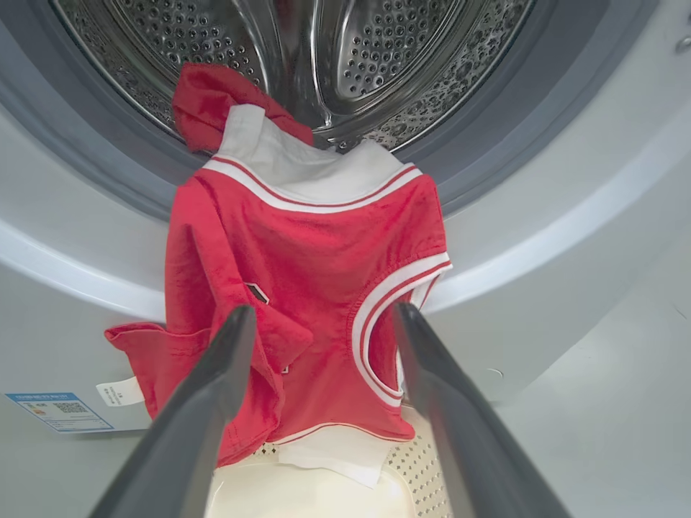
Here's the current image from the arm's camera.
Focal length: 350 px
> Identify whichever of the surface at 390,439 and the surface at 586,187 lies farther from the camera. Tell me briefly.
My answer is the surface at 390,439.
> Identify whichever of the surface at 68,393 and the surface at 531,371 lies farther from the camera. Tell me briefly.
My answer is the surface at 531,371.
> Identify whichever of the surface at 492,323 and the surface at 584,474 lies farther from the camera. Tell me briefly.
My answer is the surface at 584,474.
